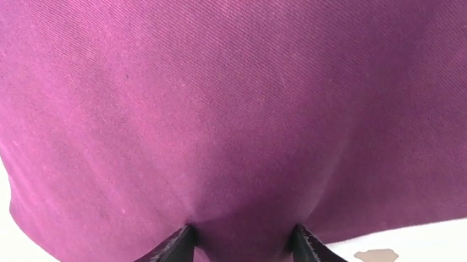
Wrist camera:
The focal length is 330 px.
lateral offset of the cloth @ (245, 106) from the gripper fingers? right 0.003 m
